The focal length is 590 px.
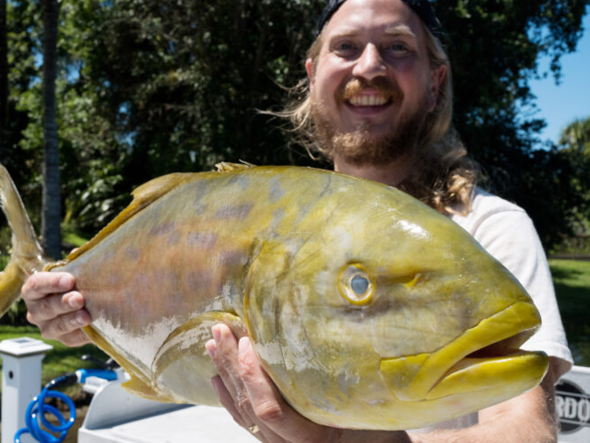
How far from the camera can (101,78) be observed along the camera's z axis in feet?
55.7

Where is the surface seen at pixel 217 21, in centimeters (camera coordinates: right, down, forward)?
(-177, -456, 1341)

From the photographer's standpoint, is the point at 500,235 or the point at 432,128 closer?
the point at 500,235

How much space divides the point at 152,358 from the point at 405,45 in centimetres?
132

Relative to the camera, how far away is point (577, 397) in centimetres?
347

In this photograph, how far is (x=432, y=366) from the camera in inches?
37.0

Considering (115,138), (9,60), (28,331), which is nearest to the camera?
(28,331)

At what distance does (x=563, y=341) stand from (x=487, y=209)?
0.43 metres

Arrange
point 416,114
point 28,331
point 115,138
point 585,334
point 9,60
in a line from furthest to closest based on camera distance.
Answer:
point 9,60 → point 115,138 → point 585,334 → point 28,331 → point 416,114

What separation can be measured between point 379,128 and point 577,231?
36013 millimetres

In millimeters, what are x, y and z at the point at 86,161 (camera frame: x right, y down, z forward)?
(-6910, -1978, 19396)

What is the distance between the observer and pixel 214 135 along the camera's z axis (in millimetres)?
13766

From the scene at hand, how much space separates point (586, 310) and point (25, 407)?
15.8 meters

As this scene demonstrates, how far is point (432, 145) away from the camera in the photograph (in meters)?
2.21

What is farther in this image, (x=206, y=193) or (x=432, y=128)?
(x=432, y=128)

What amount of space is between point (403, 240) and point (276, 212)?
0.28 m

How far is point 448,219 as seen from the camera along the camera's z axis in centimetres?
109

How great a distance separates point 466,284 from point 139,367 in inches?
38.8

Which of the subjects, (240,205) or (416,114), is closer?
(240,205)

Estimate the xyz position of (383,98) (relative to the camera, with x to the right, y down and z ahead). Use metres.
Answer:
(0.31, -0.42, 2.03)

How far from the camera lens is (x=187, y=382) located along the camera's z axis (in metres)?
1.41

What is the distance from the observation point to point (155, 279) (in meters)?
1.43

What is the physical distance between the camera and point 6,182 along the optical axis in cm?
201
